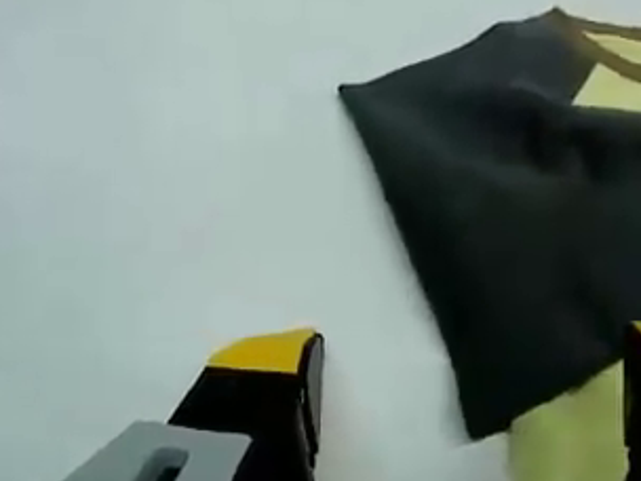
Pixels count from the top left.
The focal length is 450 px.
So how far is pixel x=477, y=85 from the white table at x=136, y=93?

0.163m

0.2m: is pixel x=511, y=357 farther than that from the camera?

No

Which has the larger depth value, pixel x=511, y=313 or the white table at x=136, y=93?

The white table at x=136, y=93

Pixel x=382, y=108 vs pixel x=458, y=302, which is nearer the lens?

Pixel x=458, y=302

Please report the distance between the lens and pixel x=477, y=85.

0.182m

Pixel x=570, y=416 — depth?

0.114m

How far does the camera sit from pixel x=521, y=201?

0.151m

